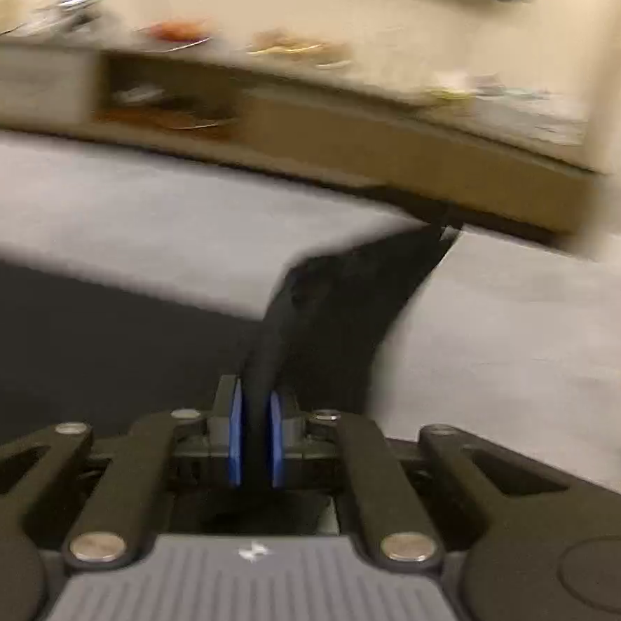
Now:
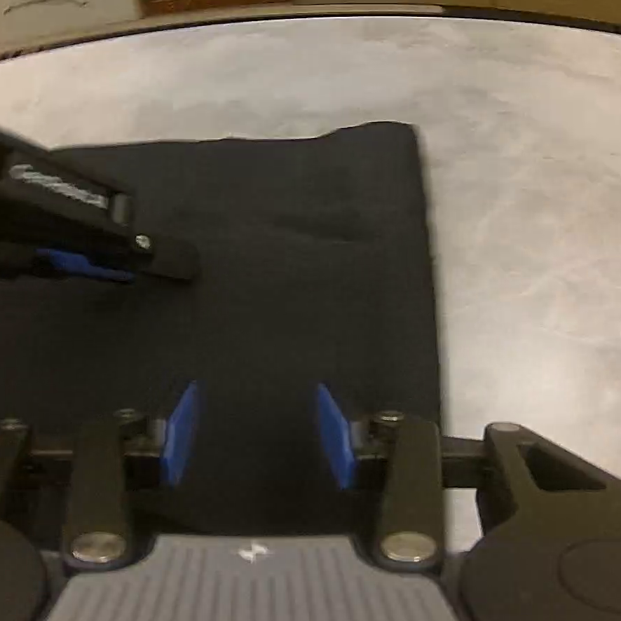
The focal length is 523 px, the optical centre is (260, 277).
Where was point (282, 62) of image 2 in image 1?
[207, 218]
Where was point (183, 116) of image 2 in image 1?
[103, 249]
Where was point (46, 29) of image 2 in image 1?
out of view
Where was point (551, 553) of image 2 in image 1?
on the gripper
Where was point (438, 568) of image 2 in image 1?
on the gripper
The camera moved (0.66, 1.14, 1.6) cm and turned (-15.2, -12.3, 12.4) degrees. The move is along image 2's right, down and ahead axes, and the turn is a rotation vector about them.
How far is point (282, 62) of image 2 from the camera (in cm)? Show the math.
In image 1: (207, 218)
Lens distortion: too large to triangulate
Depth ≈ 40.5 cm
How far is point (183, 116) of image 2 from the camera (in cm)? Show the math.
In image 1: (103, 249)
Lens distortion: too large to triangulate
Depth ≈ 36.1 cm
